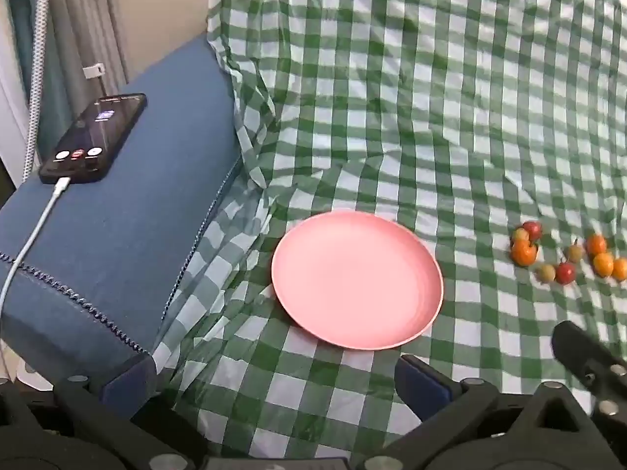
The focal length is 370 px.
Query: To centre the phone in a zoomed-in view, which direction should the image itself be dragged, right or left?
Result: Right.
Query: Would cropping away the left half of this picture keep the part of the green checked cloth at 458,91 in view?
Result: Yes.
